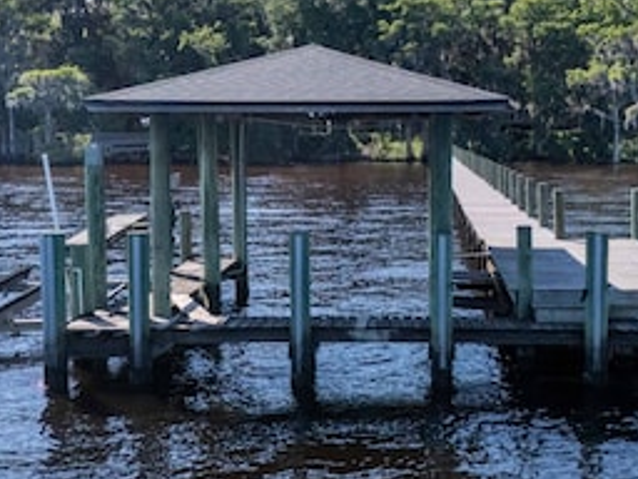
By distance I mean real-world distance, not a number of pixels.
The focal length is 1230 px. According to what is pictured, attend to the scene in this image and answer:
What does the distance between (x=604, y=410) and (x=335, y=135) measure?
212 ft

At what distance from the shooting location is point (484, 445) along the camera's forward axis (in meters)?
13.9

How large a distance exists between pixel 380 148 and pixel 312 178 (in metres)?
17.8

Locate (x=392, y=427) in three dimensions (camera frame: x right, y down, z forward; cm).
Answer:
(87, 222, 1457)

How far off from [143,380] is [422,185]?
132 ft

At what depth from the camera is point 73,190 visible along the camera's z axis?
56434 mm

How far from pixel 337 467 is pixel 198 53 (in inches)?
2710

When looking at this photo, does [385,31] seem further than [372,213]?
Yes

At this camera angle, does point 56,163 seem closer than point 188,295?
No

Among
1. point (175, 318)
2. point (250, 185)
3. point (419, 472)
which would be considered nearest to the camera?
point (419, 472)

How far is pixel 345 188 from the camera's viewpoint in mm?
54713

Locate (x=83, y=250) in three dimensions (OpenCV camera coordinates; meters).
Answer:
(-3.19, 0.15, 16.87)

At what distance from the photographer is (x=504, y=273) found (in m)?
18.2

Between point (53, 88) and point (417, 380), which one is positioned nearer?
point (417, 380)

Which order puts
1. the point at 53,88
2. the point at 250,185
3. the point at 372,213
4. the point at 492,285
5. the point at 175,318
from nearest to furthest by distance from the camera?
1. the point at 175,318
2. the point at 492,285
3. the point at 372,213
4. the point at 250,185
5. the point at 53,88

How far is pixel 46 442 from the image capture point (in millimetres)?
14147

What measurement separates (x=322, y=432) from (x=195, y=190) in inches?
1497

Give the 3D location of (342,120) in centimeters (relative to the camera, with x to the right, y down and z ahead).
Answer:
(41, -202, 2100)

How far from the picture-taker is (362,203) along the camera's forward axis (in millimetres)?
45922

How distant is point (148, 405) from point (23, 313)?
14.9 feet

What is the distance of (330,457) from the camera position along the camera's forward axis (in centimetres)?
1349

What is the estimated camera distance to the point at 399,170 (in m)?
67.9

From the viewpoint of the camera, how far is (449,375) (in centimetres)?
1527
